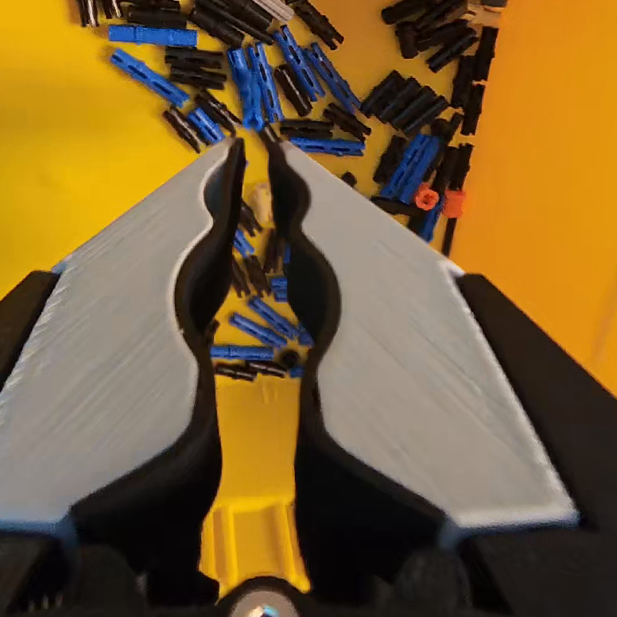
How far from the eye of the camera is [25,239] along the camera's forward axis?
19.6cm

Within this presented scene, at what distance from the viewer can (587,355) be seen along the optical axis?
0.169 m

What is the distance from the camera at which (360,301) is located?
93mm

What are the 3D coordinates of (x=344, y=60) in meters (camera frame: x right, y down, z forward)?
(0.010, -0.075, 0.182)

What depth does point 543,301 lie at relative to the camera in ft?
0.602

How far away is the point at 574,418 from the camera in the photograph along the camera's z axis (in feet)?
0.261

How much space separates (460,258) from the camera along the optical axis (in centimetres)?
22.7

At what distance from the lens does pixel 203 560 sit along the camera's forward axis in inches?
7.88

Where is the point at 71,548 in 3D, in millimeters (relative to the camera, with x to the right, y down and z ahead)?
(-23, 23, 65)

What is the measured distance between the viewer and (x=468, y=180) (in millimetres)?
212

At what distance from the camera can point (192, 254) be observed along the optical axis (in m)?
0.098
